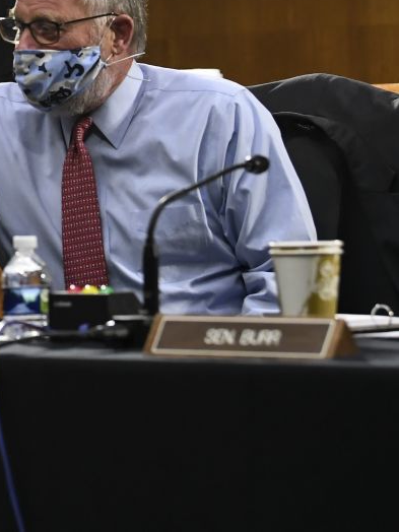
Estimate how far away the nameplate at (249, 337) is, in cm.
376.3
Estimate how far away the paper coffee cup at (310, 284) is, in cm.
409.7
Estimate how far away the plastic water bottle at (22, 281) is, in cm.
436.2
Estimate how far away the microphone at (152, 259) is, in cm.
407.5
